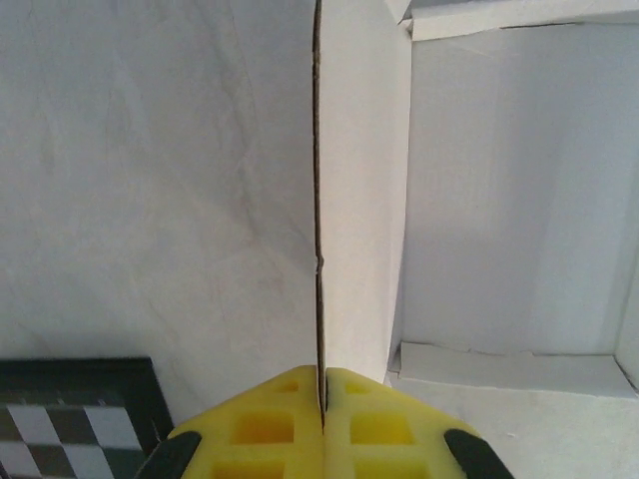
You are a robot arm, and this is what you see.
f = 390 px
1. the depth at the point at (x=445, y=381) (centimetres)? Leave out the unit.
26.0
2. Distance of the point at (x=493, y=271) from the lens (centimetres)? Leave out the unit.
24.6
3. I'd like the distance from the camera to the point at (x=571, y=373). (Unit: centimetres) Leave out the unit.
25.1
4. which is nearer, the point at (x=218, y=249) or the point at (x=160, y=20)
point at (x=160, y=20)
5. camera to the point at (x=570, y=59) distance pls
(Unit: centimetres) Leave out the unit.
20.0
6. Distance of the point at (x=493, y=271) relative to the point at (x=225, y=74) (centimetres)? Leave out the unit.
20.7
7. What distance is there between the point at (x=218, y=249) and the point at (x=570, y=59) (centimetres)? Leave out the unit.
23.9
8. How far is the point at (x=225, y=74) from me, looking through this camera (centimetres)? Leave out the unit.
23.9
